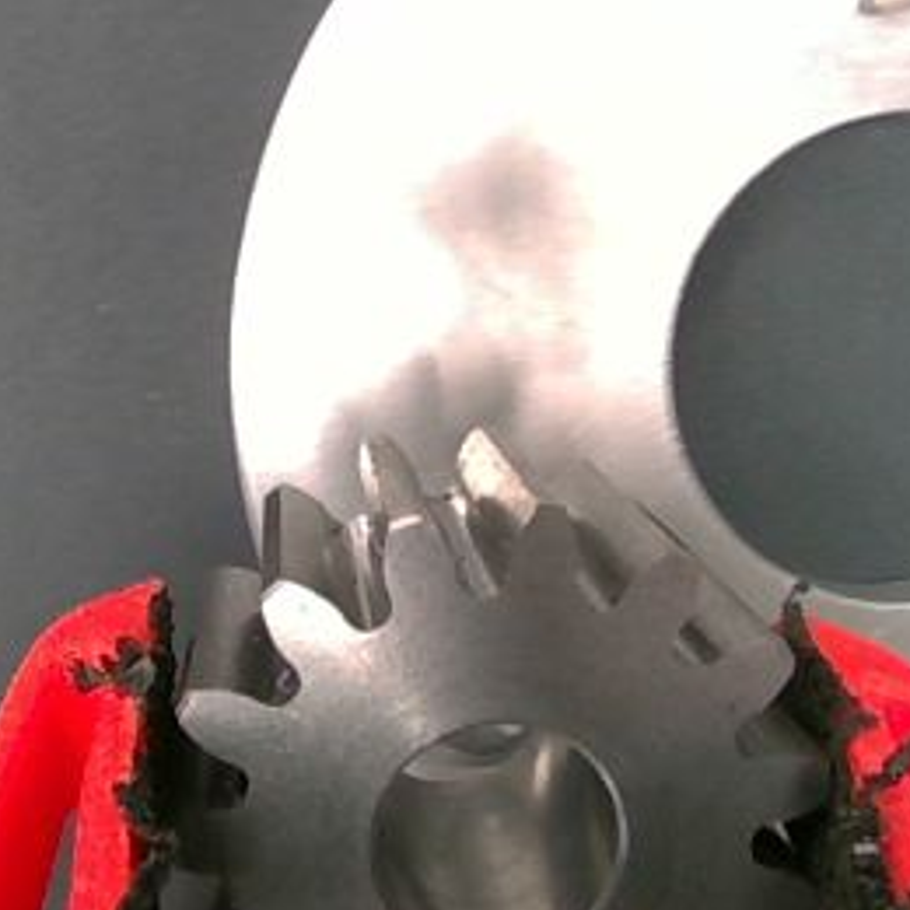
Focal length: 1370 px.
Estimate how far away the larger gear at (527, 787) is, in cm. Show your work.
Real span ≈ 3.6 cm
Opposite edges: (239, 787), (824, 787)
Span in the image = 824 − 239 = 585 px
Depth = focal length × real span ÷ span in the image = 1370 × 3.6 ÷ 585 = 8.4 cm
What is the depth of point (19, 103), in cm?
14.4
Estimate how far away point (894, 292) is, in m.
0.152
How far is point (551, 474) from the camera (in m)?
0.147
